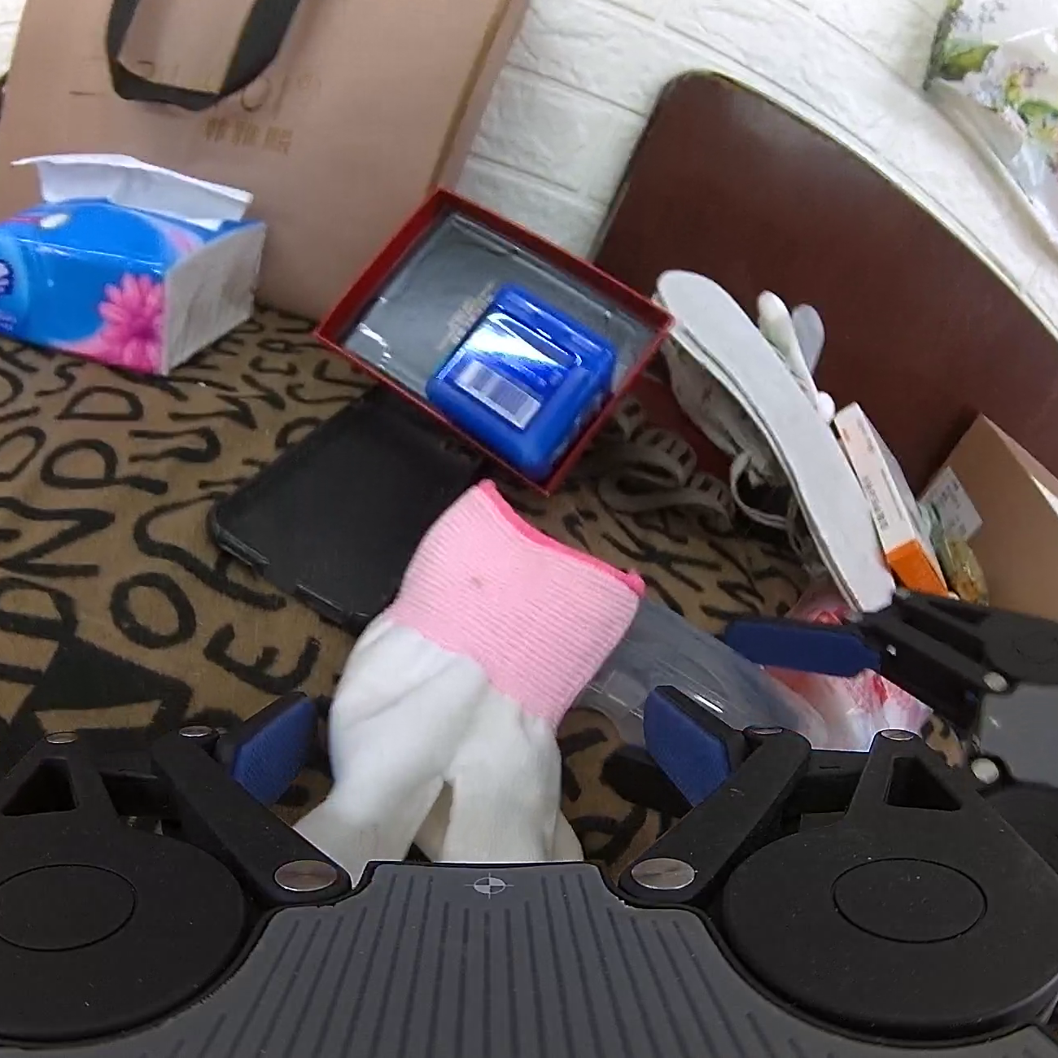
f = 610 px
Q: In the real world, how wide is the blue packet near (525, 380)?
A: 5.6 centimetres
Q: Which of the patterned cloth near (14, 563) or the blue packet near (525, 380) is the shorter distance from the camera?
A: The patterned cloth
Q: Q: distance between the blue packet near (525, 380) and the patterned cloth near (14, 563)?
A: 18.9 centimetres
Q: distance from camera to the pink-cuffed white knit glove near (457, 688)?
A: 14.7 centimetres
